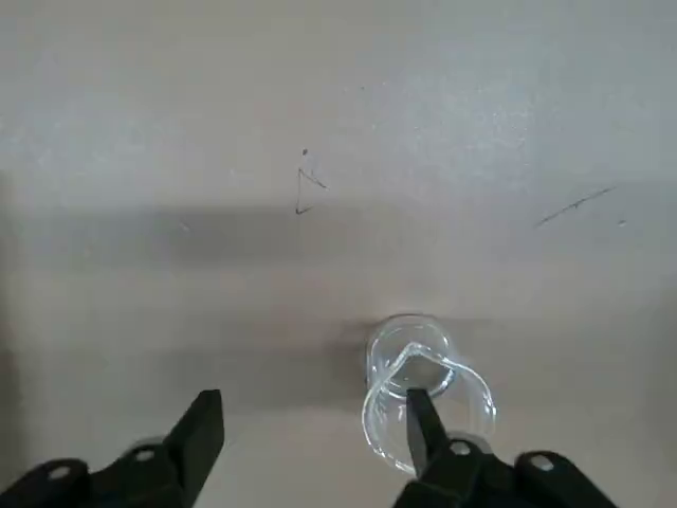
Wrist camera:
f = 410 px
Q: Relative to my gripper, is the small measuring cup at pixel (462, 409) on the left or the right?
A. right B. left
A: A.
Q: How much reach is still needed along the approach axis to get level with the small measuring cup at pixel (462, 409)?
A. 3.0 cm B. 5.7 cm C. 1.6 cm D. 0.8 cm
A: B.
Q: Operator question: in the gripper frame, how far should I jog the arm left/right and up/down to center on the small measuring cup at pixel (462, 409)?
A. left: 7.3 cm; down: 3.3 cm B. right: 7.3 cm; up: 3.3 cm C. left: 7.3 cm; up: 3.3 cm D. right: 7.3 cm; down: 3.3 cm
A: D.
